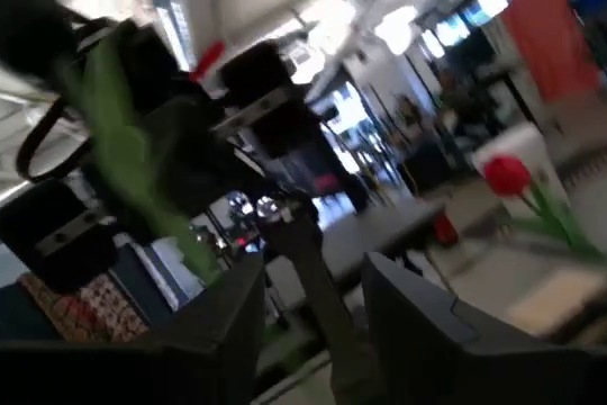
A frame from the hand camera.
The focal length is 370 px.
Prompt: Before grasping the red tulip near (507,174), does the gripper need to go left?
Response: no

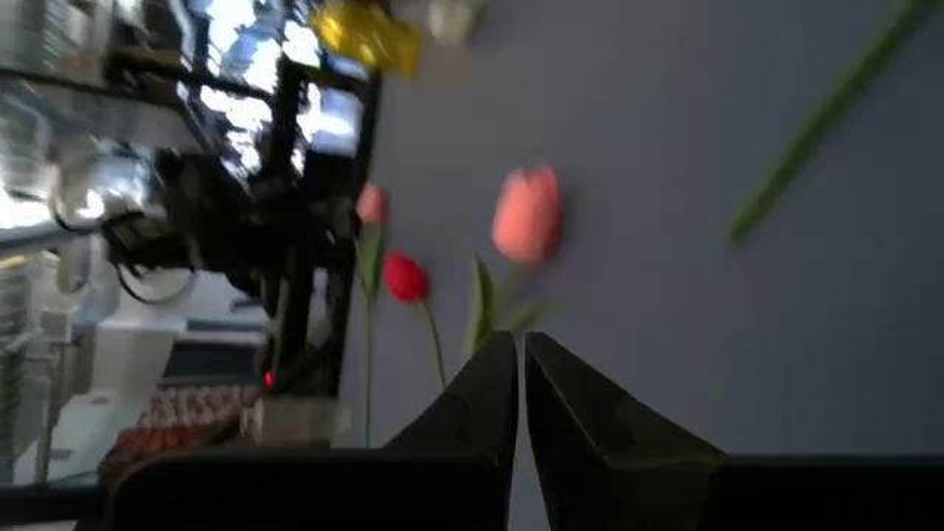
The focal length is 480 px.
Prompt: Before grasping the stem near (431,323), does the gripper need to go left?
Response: yes

